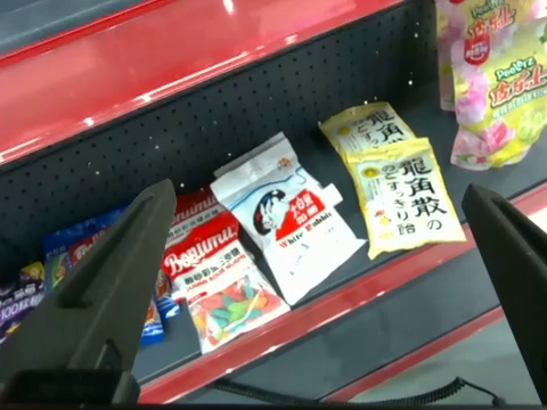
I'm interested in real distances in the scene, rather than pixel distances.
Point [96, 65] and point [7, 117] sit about 5 centimetres from each other.
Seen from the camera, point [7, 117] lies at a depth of 17 centimetres.
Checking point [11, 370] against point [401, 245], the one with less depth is point [11, 370].
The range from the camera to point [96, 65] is 17 centimetres.
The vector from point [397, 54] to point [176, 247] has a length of 48 centimetres.
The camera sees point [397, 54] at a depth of 63 centimetres.
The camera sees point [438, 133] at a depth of 62 centimetres.
